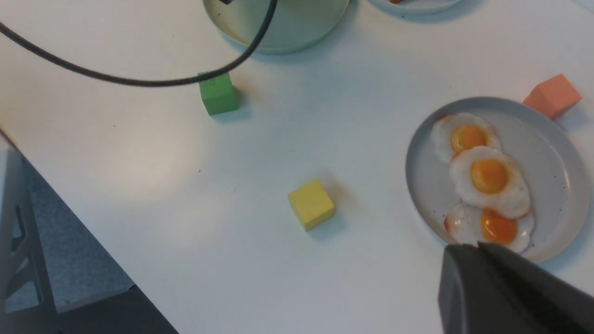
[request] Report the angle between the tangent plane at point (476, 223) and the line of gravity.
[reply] 85 degrees
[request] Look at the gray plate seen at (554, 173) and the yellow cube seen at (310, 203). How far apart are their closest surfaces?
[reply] 0.09 m
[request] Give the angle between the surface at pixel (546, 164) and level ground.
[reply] 3 degrees
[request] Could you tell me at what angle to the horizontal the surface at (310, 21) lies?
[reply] 4 degrees
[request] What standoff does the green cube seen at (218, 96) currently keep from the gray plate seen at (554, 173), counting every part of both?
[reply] 0.20 m
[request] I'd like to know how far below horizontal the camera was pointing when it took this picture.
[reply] 67 degrees
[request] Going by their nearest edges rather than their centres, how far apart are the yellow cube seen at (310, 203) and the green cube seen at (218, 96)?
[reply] 0.13 m
